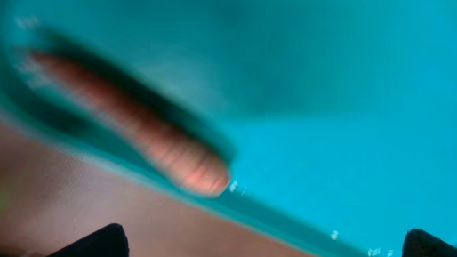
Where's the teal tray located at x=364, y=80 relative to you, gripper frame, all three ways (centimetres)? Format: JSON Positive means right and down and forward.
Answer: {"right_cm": 6, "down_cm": -3, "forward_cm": 9}
